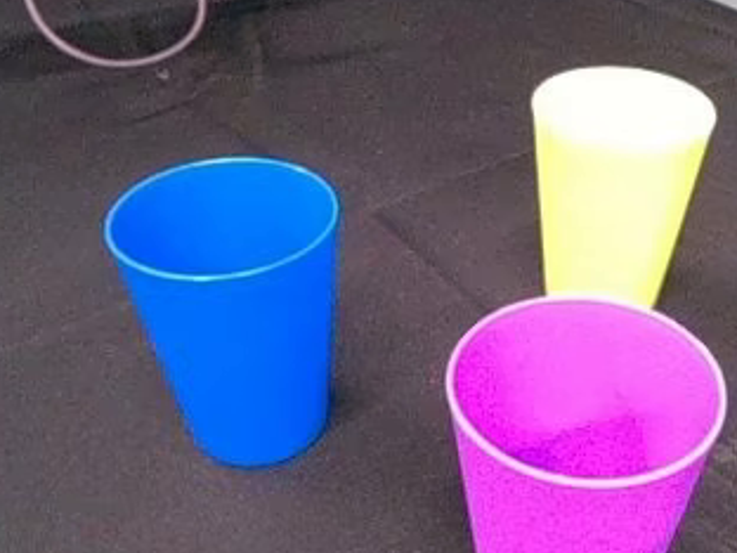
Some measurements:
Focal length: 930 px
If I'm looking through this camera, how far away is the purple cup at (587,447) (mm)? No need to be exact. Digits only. 254
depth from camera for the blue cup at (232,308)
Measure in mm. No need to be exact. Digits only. 253
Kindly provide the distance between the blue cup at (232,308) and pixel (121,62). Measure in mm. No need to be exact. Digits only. 250
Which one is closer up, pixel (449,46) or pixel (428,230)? pixel (428,230)
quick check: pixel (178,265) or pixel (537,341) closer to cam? pixel (537,341)
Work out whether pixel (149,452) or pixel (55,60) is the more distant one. pixel (55,60)
